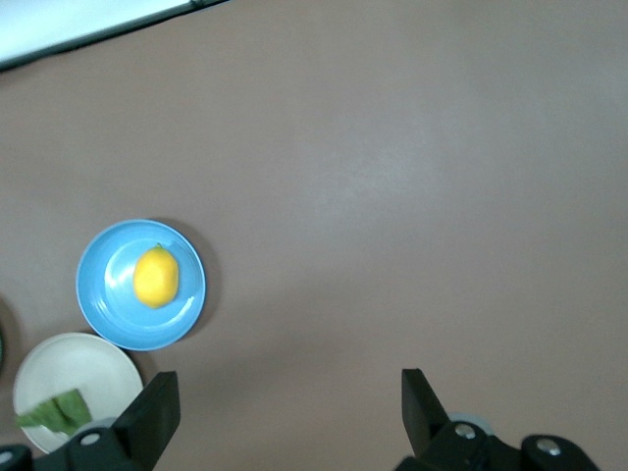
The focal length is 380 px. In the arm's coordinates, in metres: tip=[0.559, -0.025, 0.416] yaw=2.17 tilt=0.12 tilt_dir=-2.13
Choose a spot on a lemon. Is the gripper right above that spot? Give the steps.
Lemon: pixel (155, 275)
Going straight down, the gripper lands at: (320, 273)
Offset right in the picture ≈ -0.229 m
Offset up in the picture ≈ 0.006 m
Picture right, in the arm's axes = (cos(yaw), sin(yaw)) = (cos(2.17), sin(2.17)) = (-0.564, 0.826)
Picture up, in the arm's axes = (-sin(yaw), cos(yaw)) = (-0.826, -0.564)
Move = offset right * picture right + offset up * picture up = -0.229 * (-0.564, 0.826) + 0.006 * (-0.826, -0.564) = (0.124, -0.193) m
Goal = tip + move = (0.559, -0.025) + (0.124, -0.193) = (0.683, -0.218) m
Distance to move = sqrt(0.124^2 + (-0.193)^2) = 0.229 m
Lined up (within 0.02 m)? 0.229 >= 0.02, so no
